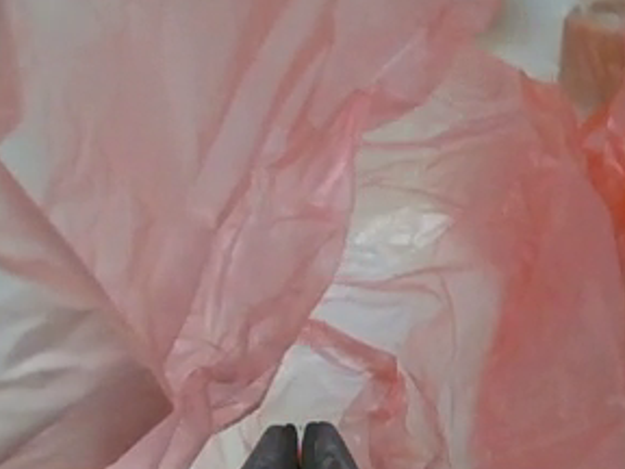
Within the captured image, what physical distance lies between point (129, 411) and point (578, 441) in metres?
0.13

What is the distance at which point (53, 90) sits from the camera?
0.30 metres

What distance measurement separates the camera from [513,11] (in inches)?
12.86

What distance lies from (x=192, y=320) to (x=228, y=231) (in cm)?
2.9

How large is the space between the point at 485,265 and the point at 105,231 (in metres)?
0.12

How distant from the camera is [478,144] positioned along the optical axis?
291 mm

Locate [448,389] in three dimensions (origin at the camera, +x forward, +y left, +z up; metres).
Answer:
(0.266, -0.039, -0.045)

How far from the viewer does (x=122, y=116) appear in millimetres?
300

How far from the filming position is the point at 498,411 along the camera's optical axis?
0.857ft

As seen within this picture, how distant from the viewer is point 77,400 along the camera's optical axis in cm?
27.2

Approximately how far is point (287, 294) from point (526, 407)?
7.7 centimetres

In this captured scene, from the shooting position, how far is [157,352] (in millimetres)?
278

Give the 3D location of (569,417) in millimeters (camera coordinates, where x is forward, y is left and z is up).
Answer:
(258, -72, -51)

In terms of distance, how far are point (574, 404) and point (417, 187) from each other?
0.258 ft

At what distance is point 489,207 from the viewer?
28.1 centimetres

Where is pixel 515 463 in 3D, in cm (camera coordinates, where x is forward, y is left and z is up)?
(25.5, -5.6, -6.4)

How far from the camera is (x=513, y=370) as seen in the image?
0.871 feet

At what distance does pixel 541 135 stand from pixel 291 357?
0.337 feet
